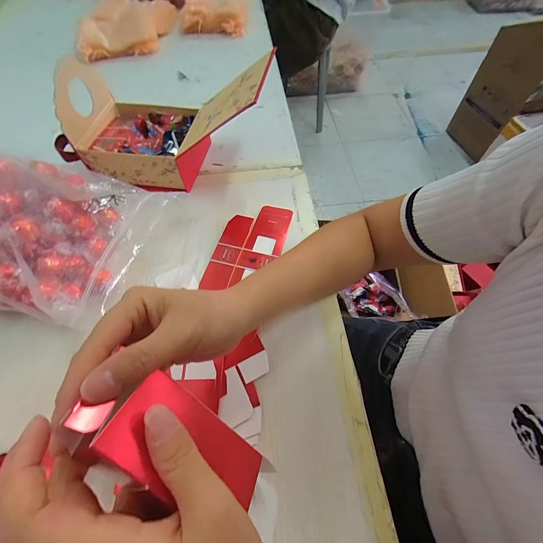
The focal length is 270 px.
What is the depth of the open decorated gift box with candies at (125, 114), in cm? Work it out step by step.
Edge pixels: (53, 99), (262, 89)
Real size ~ 27.8 cm
Size in pixels = sqrt((262 - 53)**2 + (99 - 89)**2) = 209 px
Depth = focal length * real size / size in pixels = 270 * 27.8 / 209 = 35.9 cm
